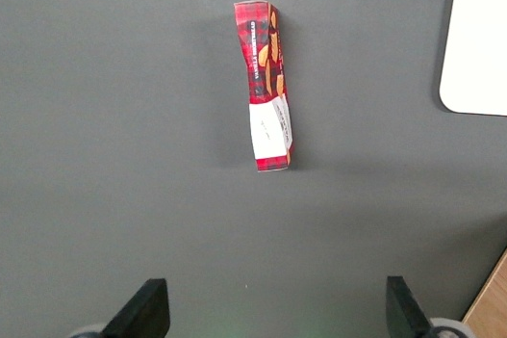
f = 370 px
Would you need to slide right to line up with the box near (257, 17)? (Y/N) N
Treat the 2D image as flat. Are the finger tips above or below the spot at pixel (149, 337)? The finger tips appear above the spot at pixel (149, 337) in the 2D image.
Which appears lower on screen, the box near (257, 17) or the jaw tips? The jaw tips are lower in the image.
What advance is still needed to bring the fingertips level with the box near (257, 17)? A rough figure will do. Measured along the approach axis, the fingertips are short of the box near (257, 17) by 32 cm.
